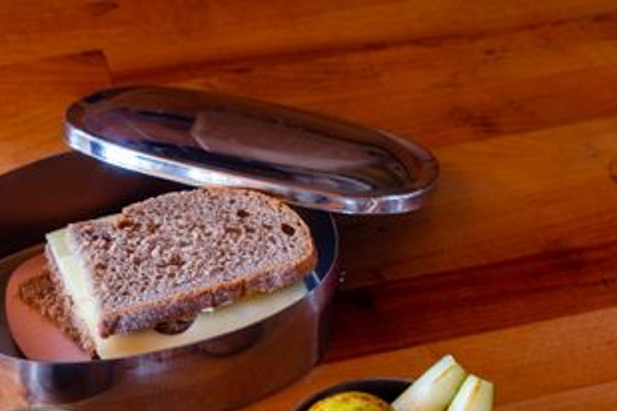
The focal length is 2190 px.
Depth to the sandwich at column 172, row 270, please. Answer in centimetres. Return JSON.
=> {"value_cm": 90}
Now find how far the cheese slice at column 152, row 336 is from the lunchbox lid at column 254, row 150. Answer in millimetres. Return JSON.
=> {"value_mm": 97}
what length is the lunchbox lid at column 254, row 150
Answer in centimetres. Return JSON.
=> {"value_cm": 16}
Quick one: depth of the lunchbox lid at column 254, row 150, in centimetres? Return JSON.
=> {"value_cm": 93}
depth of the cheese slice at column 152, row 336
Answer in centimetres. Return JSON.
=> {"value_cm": 89}
